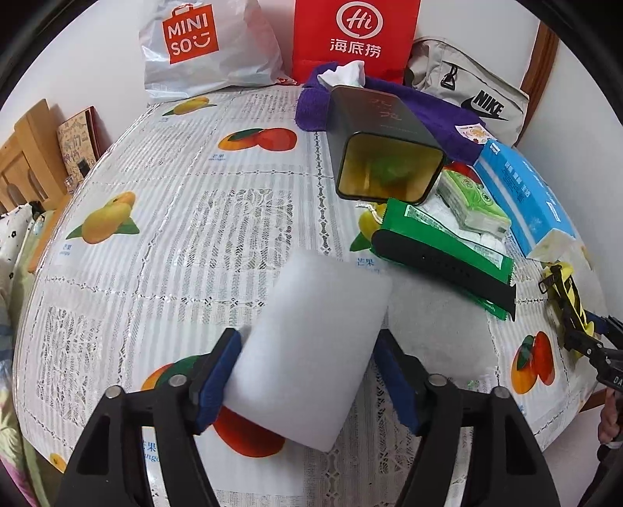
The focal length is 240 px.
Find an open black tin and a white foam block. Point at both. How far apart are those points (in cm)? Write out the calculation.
Open black tin: at (386, 156), depth ≈ 14.9 cm
White foam block: at (312, 351), depth ≈ 9.3 cm
Offset across the image ≈ 12.5 cm
Depth offset = 14.9 − 9.3 = 5.6 cm
Straight-line distance = √(offset across the image² + depth offset²) = √(12.5² + 5.6²) = 13.7 cm
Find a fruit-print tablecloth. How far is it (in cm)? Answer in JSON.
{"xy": [195, 234], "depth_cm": 15.4}
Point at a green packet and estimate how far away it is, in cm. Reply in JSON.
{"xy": [440, 238], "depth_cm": 15.4}
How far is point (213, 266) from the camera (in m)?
0.14
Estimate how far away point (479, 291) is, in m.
0.14
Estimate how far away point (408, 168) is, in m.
0.16
